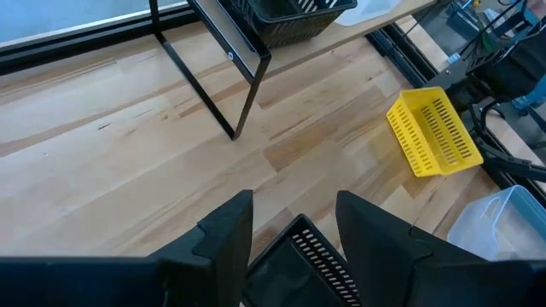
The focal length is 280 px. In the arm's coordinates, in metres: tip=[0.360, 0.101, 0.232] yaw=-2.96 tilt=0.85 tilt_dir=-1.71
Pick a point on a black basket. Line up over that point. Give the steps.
Black basket: at (299, 276)
Spot straight below the gripper: (213, 259)
Gap right in the image ≈ 0.107 m
Gap up in the image ≈ -0.018 m
Image right, in the arm's axes = (cos(yaw), sin(yaw)) = (cos(-2.96), sin(-2.96)) = (-0.984, -0.181)
Image up, in the arm's axes = (-sin(yaw), cos(yaw)) = (0.181, -0.984)
Move = gap right · image right + gap up · image up = 0.107 · (-0.984, -0.181) + (-0.018) · (0.181, -0.984) = (-0.109, -0.002) m
New position = tip + move = (0.360, 0.101) + (-0.109, -0.002) = (0.251, 0.099) m
Length of the move = √((-0.109)² + (-0.002)²) = 0.109 m
Lined up to begin with (within 0.02 m)? 0.109 ≥ 0.02, so no
